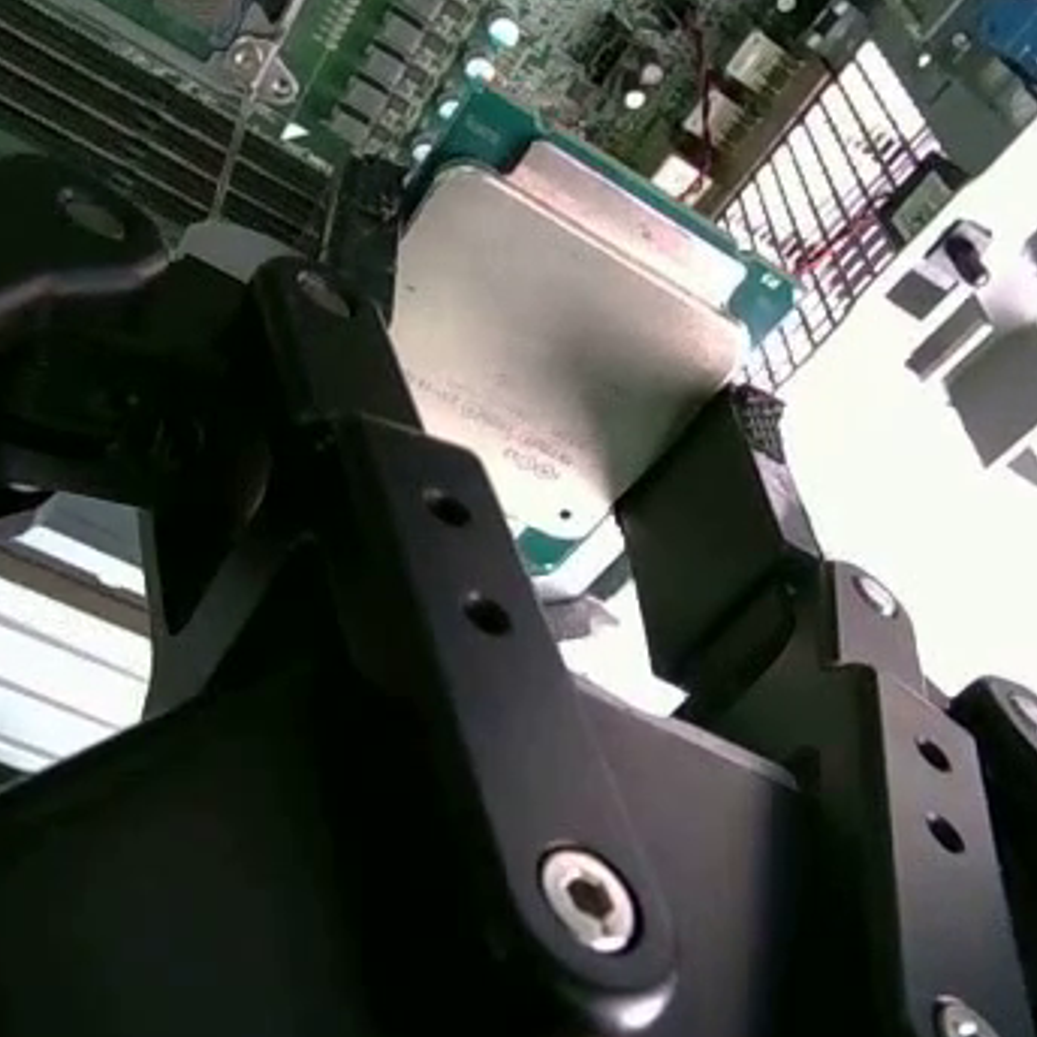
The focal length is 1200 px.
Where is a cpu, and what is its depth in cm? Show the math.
Pixel: (586, 330)
Edges: (404, 221), (674, 434)
Size in pixels = sqrt((674 - 404)^2 + (434 - 221)^2) = 344 px
Actual size: about 4.5 cm
Distance = focal length * actual size / size in pixels = 1200 * 4.5 / 344 = 15.7 cm
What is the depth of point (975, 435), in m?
0.409
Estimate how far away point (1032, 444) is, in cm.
39.2
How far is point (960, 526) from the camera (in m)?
0.468
